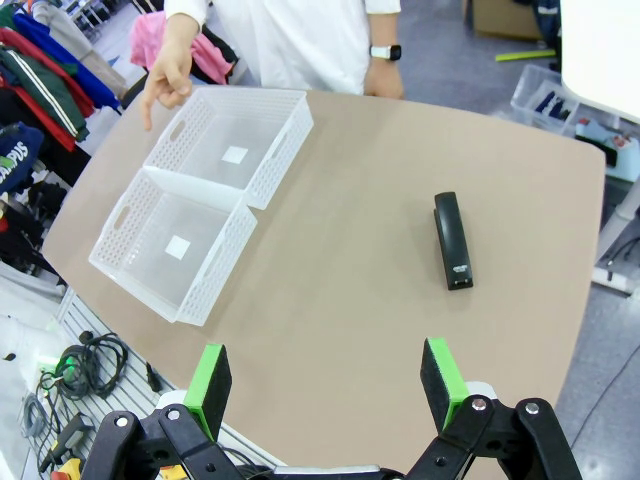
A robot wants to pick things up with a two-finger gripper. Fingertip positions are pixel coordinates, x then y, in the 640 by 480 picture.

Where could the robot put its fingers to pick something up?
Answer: [[433, 246], [471, 240]]

